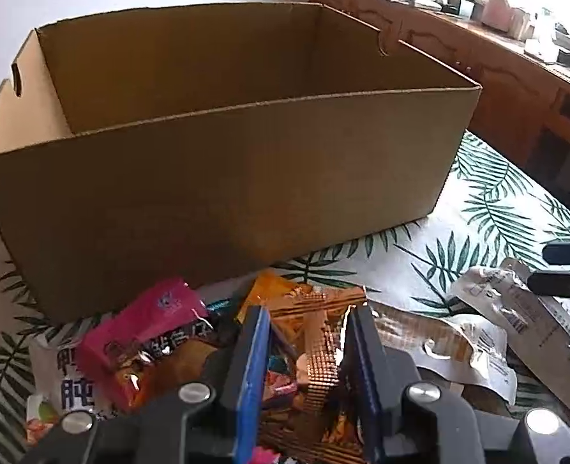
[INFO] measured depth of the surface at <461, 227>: 31.4cm
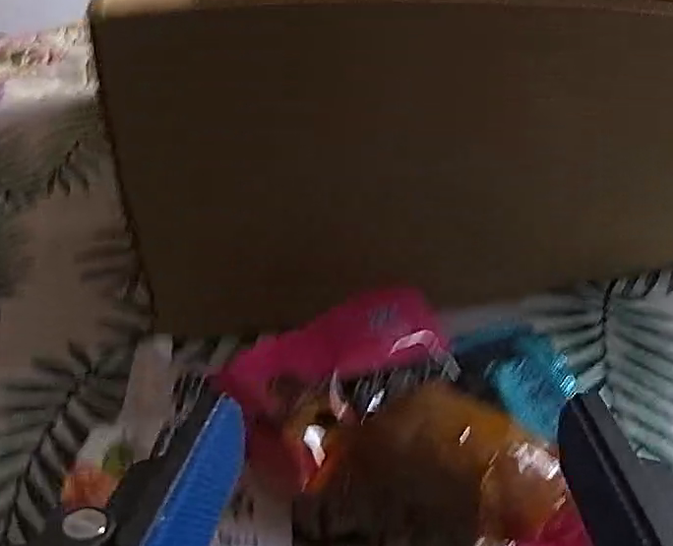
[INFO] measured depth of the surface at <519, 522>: 13.7cm
